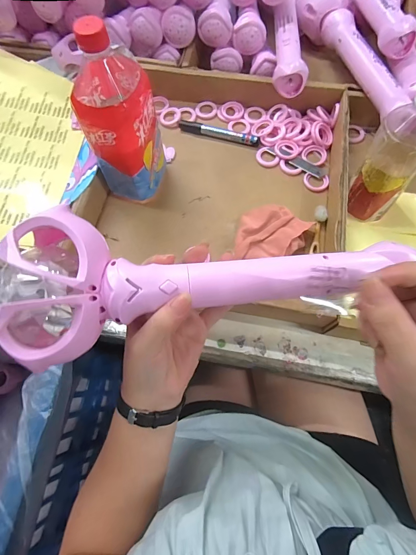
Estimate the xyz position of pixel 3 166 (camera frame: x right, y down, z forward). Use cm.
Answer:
(-29.1, -15.8, 45.1)

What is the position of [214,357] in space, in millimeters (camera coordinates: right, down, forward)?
(8, 101, 403)

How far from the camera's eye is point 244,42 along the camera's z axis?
518 millimetres

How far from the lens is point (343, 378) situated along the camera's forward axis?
391 millimetres

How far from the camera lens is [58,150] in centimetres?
47.6

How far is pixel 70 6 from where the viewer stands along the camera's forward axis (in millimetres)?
494

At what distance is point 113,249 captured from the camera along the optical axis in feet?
1.487

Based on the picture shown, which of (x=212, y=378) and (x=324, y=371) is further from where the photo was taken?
(x=212, y=378)

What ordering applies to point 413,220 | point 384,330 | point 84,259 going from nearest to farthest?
1. point 384,330
2. point 84,259
3. point 413,220

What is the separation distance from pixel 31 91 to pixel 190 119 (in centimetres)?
25.3

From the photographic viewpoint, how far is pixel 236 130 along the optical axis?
20.69 inches

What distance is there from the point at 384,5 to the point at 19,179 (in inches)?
23.25

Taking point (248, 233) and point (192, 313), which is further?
point (248, 233)

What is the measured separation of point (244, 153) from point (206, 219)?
135 mm

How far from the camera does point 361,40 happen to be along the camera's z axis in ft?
1.587

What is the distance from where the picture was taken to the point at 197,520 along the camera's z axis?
0.792 feet

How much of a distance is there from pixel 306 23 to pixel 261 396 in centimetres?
64.0

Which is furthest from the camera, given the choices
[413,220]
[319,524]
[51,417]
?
[413,220]

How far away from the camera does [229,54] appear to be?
0.534 meters

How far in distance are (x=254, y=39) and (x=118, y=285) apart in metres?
0.506

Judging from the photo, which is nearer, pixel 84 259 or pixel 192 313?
pixel 84 259

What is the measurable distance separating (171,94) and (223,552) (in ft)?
2.009

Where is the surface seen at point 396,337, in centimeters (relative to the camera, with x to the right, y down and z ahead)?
(11.8, 3.8, 19.8)
